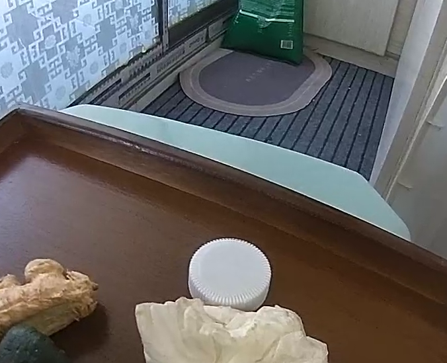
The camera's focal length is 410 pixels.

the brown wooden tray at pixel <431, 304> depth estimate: 0.149 m.
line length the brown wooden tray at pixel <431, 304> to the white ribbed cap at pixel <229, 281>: 0.087 m.
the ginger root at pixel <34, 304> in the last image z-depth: 0.118 m.
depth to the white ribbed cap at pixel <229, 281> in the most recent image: 0.143 m.
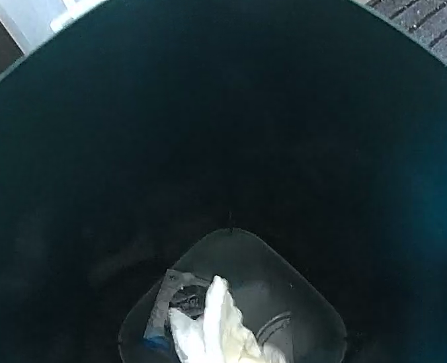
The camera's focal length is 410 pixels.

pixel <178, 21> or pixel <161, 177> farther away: Pixel <161, 177>.
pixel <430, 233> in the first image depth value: 0.496 m.
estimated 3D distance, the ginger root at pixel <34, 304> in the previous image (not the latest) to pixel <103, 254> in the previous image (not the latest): 0.045 m.
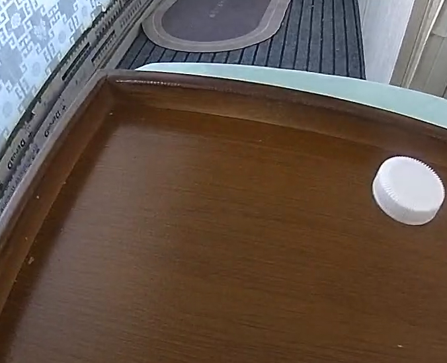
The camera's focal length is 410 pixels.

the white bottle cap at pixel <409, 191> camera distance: 0.157 m.
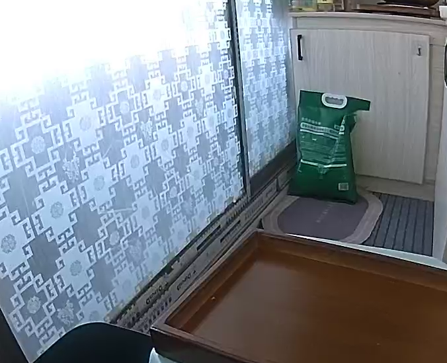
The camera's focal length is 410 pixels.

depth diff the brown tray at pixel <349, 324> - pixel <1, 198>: -0.247 m.
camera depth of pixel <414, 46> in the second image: 0.129 m.
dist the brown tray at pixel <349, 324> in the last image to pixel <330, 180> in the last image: 1.256 m.
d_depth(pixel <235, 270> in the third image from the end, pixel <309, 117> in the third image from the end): 0.173 m.
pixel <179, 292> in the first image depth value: 0.148 m.
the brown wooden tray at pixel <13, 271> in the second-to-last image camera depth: 0.145 m.
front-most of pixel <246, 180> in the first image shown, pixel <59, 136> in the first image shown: Pixel <246, 180> in the first image shown.
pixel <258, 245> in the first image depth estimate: 0.167 m.
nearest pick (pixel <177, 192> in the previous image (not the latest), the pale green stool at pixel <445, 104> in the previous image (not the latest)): Pixel <177, 192> in the previous image (not the latest).
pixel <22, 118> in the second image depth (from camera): 0.145 m.
